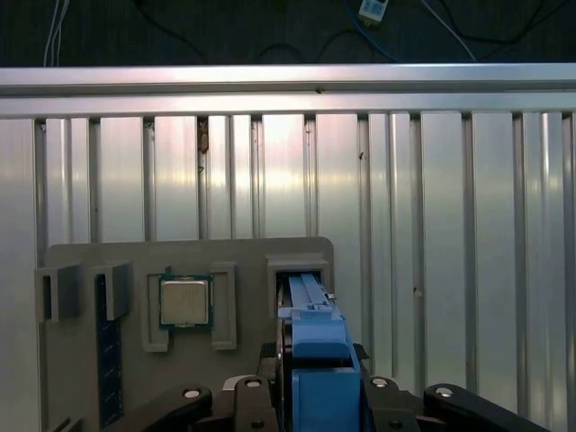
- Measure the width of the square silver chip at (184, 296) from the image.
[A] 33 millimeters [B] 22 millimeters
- [A]
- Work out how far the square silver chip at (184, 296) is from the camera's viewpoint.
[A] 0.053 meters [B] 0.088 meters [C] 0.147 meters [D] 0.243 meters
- [D]
